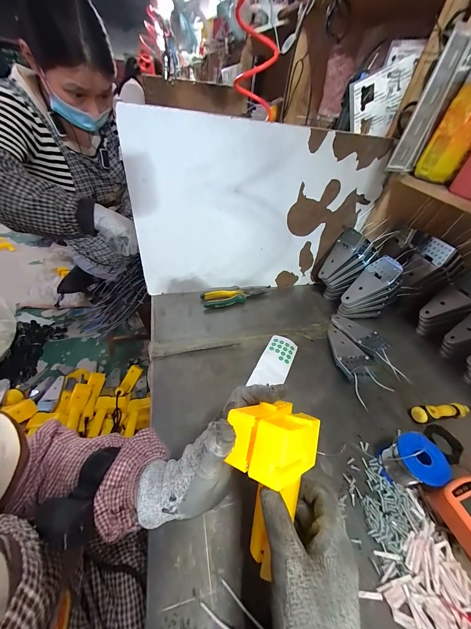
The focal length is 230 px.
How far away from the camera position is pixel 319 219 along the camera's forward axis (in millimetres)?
543

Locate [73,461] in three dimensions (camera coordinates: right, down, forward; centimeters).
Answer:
(-19.8, 17.9, 28.3)

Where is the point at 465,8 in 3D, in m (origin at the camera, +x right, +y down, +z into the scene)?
(0.357, -0.474, 0.359)

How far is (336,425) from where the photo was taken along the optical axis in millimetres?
397

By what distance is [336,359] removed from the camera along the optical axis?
18.53 inches

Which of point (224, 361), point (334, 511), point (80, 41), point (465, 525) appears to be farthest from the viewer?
point (80, 41)

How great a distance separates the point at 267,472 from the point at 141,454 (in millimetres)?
165

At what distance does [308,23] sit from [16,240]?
252.0 centimetres

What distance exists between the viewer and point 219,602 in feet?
0.805

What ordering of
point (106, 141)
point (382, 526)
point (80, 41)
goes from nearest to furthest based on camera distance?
point (382, 526)
point (80, 41)
point (106, 141)

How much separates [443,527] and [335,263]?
1.617 ft

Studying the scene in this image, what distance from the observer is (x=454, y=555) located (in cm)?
28.0

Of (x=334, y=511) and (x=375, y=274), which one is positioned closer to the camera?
(x=334, y=511)

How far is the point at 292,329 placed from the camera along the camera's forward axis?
545 mm

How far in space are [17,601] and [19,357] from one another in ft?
4.627

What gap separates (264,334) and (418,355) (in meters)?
0.353

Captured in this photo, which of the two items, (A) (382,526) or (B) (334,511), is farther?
(A) (382,526)

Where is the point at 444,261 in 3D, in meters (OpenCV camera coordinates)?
(0.456, -0.116, 0.505)

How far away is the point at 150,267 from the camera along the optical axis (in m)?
0.530

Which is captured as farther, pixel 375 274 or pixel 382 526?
pixel 375 274

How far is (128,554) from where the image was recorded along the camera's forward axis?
383mm

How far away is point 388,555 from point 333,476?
0.300 ft

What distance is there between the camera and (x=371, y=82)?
420 millimetres
